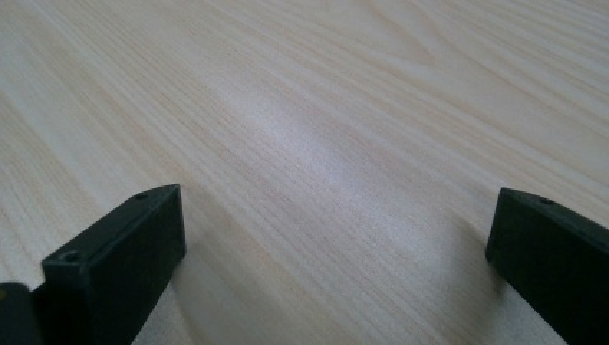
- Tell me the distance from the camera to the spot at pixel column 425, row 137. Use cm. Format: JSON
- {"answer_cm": 11.7}
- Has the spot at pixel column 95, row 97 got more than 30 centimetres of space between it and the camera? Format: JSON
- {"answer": false}
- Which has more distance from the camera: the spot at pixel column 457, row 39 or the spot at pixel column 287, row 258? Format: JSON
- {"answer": "spot at pixel column 457, row 39"}
